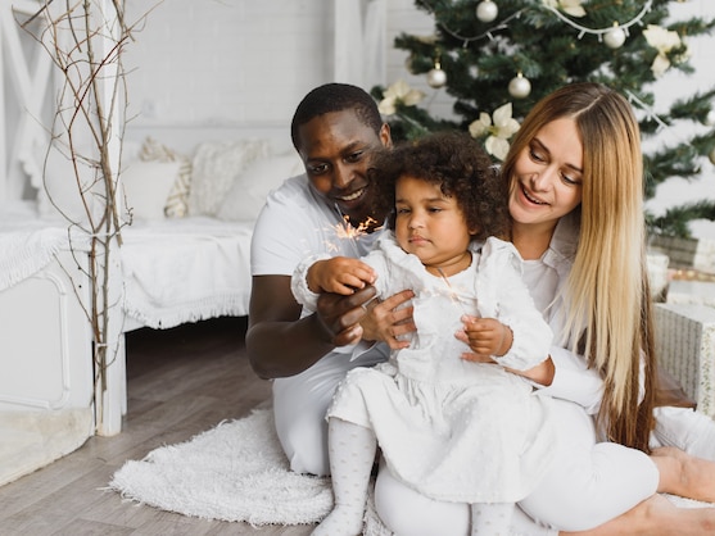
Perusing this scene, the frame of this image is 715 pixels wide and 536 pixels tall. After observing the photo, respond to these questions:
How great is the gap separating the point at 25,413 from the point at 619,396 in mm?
1468

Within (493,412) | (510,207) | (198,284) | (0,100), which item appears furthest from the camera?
(0,100)

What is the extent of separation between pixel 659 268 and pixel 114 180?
1830 mm

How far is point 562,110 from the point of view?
1457 millimetres

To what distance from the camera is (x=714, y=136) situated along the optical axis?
2789mm

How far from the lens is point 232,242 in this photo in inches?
106

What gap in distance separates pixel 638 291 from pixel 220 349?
1885 mm

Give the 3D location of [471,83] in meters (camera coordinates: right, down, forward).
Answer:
(0.43, -0.69, 2.80)

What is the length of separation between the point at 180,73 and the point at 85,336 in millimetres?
2497

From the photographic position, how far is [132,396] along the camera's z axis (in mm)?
2278

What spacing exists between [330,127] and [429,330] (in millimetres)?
481

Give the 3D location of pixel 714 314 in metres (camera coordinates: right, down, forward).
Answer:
(1.00, 0.13, 2.09)

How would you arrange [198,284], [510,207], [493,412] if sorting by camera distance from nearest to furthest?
1. [493,412]
2. [510,207]
3. [198,284]

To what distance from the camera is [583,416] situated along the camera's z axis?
1.47 meters

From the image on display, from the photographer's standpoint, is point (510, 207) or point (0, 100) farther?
point (0, 100)

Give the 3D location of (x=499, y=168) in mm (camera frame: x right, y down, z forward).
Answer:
(314, -219, 1646)

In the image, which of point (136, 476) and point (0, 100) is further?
point (0, 100)

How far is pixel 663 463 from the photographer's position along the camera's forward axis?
4.90 feet

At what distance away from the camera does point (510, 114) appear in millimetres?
2461

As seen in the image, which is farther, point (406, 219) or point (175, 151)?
point (175, 151)

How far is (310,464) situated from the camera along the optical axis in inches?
60.9

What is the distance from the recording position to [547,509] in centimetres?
126

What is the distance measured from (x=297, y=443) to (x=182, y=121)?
9.44 ft
